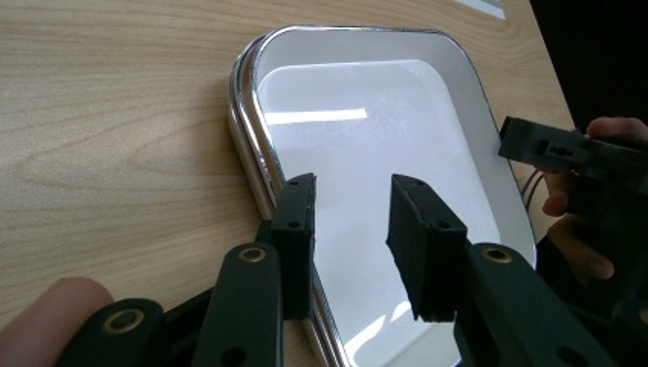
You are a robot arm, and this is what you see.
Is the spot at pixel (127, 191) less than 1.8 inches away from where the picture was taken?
no
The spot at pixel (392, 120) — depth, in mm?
about 190 millimetres
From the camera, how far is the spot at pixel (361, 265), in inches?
about 6.0 inches
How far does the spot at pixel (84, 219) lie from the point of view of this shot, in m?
about 0.097 metres
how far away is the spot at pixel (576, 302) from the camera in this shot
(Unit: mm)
about 227 millimetres
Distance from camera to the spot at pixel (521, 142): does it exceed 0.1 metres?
yes
